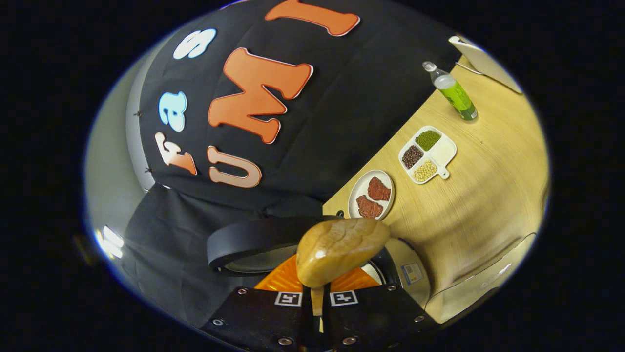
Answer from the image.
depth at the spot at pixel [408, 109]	43.8 cm
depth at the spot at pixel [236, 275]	22.3 cm
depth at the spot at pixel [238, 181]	72.0 cm
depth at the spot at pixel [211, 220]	78.9 cm
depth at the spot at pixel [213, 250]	12.5 cm
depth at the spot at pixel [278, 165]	66.8 cm
